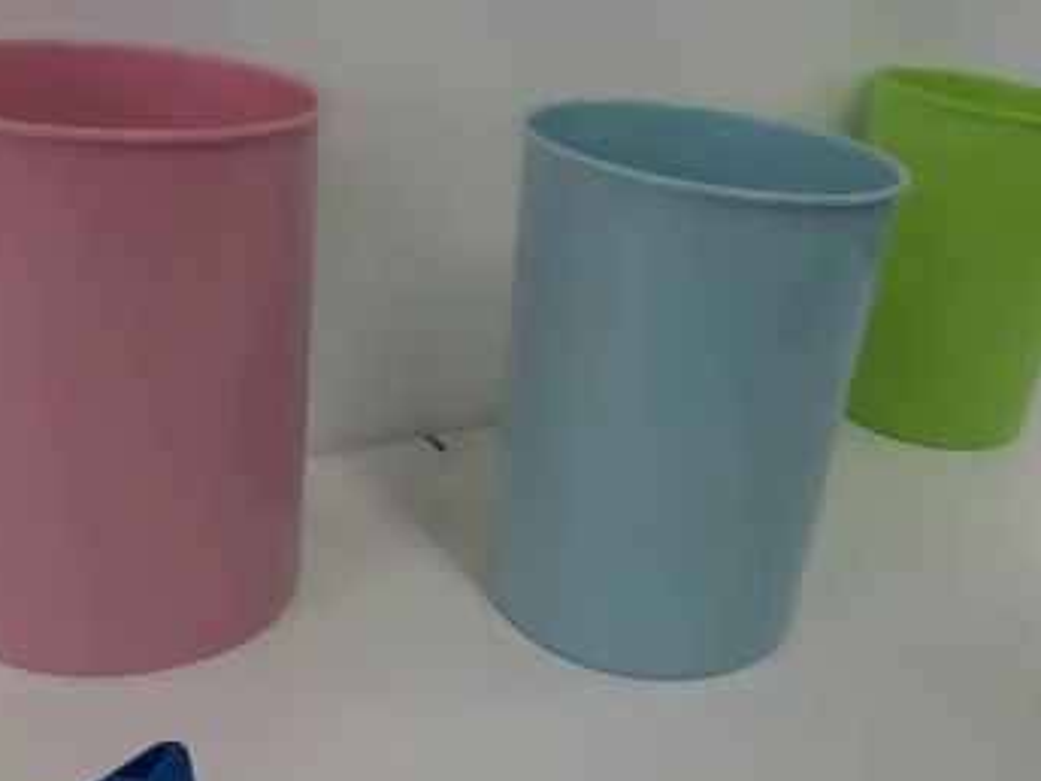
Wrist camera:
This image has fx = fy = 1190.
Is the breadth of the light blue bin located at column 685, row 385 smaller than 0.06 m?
no

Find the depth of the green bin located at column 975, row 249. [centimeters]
74.5

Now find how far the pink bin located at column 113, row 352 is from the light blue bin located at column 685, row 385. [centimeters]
21.3

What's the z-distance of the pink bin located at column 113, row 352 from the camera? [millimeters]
431

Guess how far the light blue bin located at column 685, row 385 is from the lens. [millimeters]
469

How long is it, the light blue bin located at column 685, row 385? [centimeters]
26.9

